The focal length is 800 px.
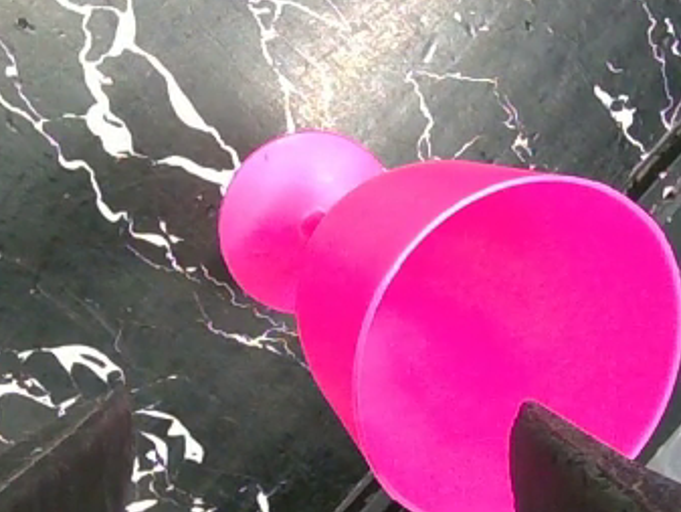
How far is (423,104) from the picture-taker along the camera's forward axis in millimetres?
329

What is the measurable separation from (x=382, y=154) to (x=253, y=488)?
154 mm

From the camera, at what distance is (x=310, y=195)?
1.040ft

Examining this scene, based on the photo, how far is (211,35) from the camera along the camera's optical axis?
0.295 metres

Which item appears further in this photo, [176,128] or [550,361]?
[176,128]

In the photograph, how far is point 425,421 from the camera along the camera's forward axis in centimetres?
22.0

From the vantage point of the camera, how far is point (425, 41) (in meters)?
0.323

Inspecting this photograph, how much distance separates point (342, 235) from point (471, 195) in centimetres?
4.3

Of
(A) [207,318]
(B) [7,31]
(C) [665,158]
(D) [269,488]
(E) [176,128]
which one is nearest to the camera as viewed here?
(B) [7,31]

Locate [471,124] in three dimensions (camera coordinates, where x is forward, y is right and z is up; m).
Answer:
(0.338, 0.055, 0.054)

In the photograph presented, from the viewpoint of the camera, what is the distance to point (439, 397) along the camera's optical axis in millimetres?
230

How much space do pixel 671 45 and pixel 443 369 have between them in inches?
8.37

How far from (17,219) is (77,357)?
2.25 inches

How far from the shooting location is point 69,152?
287 mm

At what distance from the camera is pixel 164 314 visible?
12.27 inches

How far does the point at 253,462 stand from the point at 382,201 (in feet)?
0.615

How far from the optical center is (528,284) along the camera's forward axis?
0.225 m

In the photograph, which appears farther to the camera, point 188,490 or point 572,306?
point 188,490

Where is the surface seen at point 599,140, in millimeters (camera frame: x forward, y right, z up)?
(361, 116, 51)

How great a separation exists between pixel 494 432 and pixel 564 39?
198mm

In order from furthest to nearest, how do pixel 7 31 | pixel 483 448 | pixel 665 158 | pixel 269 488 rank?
pixel 665 158, pixel 269 488, pixel 7 31, pixel 483 448

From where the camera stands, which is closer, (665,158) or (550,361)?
(550,361)

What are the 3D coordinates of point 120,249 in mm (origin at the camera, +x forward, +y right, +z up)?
(300, -84, 2)
